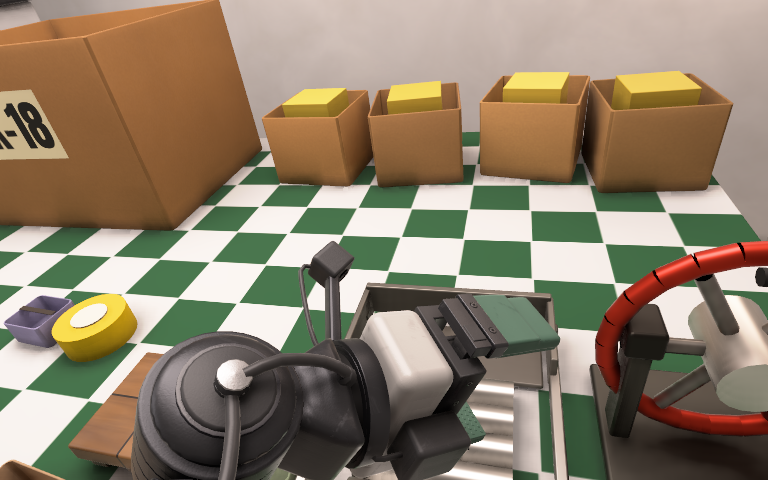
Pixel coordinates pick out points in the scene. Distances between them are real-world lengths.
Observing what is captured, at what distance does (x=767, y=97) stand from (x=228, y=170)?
1.903 metres

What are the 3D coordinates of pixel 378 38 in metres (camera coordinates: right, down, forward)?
(-0.022, -0.823, 1.850)

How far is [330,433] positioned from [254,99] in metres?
2.150

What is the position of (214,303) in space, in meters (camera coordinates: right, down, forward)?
(-0.324, 0.121, 0.865)

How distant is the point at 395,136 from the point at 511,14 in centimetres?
95.5

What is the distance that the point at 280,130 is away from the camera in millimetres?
1165

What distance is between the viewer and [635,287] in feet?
1.406

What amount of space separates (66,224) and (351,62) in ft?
4.075

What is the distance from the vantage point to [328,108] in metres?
1.141

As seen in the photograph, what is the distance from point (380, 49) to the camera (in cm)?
187.3

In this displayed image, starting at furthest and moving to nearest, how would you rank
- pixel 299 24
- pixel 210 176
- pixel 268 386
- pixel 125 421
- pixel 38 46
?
pixel 299 24
pixel 210 176
pixel 38 46
pixel 125 421
pixel 268 386

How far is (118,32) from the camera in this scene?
0.943 m

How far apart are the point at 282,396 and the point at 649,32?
1908mm

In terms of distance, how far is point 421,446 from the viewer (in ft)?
0.768

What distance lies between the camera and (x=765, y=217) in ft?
6.205

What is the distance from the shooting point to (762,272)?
0.355m

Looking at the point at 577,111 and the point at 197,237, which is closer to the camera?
the point at 577,111

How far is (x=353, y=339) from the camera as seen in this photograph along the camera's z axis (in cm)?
26.4

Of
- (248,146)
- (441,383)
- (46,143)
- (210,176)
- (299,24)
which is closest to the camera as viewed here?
(441,383)

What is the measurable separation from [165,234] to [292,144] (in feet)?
1.265

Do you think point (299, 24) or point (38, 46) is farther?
point (299, 24)

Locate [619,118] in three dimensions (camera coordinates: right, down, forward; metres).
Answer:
(0.477, -0.246, 0.916)
